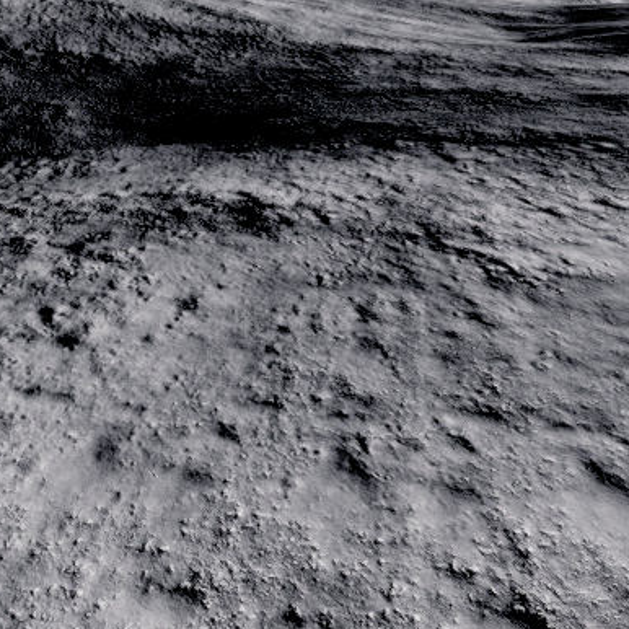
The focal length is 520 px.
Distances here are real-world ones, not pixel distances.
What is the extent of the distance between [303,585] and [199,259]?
13726mm

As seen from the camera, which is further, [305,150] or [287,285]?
[305,150]

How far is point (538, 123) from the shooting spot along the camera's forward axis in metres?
37.9

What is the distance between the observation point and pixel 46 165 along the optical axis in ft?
141

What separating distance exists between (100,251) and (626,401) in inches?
707

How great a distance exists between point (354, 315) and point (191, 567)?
316 inches

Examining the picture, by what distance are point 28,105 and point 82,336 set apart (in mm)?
53900

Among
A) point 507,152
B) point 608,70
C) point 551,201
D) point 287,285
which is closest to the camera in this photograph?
point 287,285

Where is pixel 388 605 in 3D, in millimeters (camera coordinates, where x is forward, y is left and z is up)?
(5990, -906, -3547)

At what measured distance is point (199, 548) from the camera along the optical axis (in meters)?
7.10

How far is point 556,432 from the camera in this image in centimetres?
866

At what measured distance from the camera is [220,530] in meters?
7.36

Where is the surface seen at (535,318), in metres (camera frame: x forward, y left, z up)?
(12.74, -5.70, -0.11)

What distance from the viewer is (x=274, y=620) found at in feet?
19.7

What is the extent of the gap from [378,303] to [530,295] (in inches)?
169

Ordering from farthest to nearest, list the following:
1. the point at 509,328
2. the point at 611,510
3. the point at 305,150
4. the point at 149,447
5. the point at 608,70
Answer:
the point at 608,70 > the point at 305,150 > the point at 509,328 > the point at 149,447 > the point at 611,510

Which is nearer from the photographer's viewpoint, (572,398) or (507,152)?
(572,398)

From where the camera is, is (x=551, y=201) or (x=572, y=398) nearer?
(x=572, y=398)

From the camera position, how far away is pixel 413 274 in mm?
15952

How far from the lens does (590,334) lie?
11.8 m

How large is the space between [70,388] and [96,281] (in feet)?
22.2

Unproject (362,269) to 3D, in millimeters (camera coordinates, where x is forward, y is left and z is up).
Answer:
(16604, -1608, 1364)

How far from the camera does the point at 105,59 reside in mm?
71501
